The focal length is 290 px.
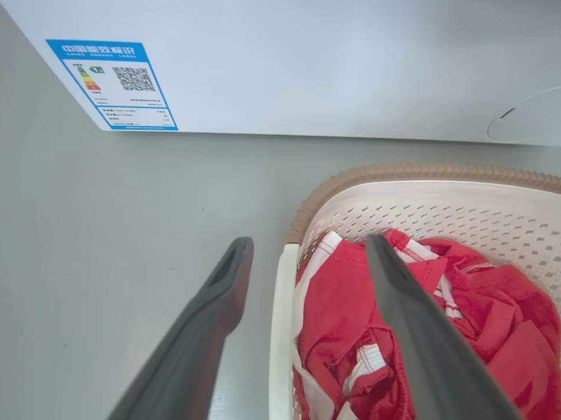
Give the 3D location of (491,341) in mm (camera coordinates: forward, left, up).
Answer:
(200, -166, -104)

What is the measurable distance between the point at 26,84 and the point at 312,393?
1.179 ft

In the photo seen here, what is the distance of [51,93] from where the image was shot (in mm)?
278

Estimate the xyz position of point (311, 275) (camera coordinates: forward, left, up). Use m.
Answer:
(0.217, -0.024, -0.051)

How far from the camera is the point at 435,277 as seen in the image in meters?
0.233

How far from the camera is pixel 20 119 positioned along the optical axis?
10.53 inches

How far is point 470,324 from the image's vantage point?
0.715 feet

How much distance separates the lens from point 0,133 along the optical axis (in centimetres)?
26.1

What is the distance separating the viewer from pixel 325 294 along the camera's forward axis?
221mm

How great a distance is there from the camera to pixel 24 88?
27.7 centimetres

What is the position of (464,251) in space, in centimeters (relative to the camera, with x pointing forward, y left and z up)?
(24.2, -16.8, -3.8)

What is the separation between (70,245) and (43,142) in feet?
0.315

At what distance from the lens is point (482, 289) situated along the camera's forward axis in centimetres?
23.0

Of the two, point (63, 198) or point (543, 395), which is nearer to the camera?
point (543, 395)

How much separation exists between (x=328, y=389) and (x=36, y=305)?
0.743 ft

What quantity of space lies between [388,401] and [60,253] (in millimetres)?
280

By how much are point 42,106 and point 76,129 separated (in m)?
0.038

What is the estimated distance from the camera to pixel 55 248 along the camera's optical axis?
0.238m

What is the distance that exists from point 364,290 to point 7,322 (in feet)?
0.878

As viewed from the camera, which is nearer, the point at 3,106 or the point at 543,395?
the point at 543,395

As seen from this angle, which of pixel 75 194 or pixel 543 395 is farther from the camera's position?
pixel 75 194
